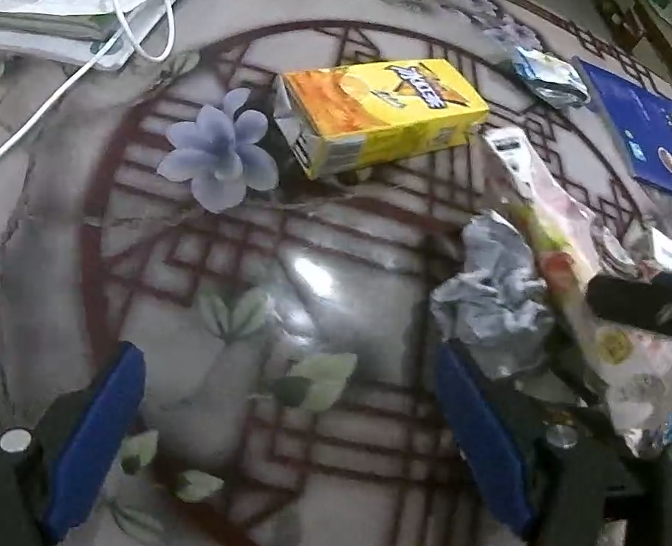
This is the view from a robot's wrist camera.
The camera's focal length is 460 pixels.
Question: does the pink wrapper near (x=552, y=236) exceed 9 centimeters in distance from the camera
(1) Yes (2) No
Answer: (1)

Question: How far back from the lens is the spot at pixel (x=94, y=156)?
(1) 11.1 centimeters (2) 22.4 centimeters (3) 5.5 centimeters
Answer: (2)

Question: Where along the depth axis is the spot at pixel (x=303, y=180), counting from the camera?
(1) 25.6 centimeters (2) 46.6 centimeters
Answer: (1)

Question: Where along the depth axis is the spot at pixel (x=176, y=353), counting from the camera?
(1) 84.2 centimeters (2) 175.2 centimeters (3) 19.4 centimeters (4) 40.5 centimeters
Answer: (3)

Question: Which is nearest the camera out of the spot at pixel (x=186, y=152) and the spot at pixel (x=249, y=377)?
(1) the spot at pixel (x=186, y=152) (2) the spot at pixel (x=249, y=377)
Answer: (2)

